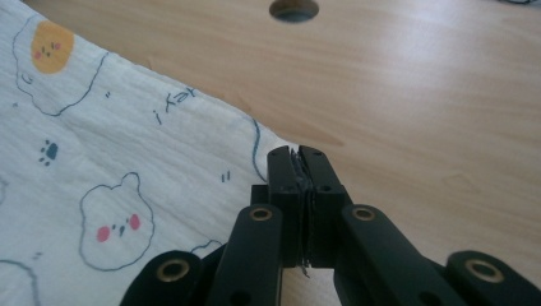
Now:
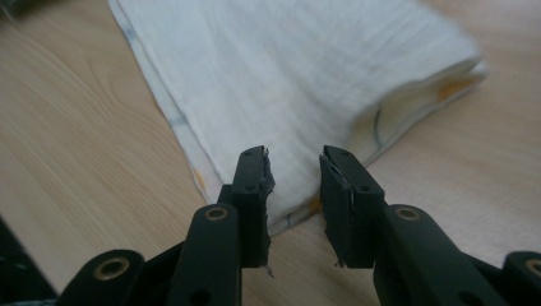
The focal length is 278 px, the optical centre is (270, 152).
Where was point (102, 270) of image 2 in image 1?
on the gripper
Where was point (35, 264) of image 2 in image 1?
out of view
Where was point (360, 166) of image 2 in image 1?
on the gripper
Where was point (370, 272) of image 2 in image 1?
on the gripper
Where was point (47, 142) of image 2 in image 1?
out of view
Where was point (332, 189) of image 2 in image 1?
on the gripper
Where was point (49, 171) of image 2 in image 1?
out of view
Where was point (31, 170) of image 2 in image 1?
out of view
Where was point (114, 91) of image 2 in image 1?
out of view
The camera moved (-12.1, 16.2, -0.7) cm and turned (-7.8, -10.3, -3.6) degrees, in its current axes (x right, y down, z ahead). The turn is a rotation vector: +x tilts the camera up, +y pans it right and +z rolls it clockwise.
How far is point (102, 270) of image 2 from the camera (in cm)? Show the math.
Same point in image 1: it moves with the camera, so can't triangulate
Depth by eye ≈ 5.6 cm
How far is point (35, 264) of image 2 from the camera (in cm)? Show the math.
Same point in image 1: out of view, so can't triangulate
Depth by eye ≈ 13.7 cm
